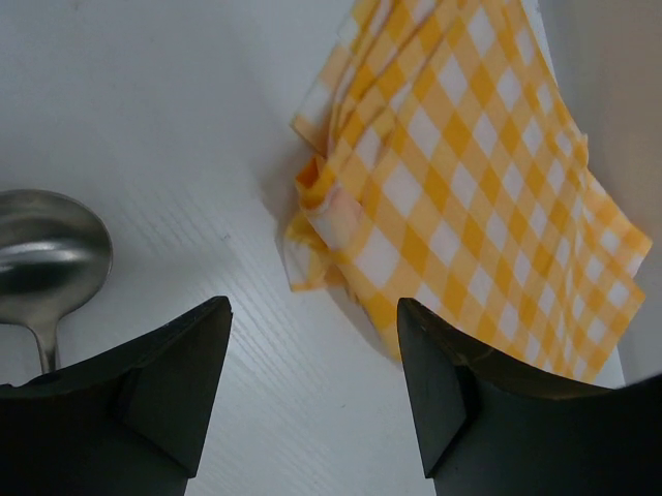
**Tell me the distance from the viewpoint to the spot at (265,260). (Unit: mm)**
205

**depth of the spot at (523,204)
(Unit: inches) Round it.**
13

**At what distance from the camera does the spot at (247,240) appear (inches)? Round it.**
8

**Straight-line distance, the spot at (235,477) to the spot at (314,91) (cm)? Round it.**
20

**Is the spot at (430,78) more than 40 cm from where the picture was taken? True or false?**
false

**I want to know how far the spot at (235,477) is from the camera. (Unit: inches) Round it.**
8

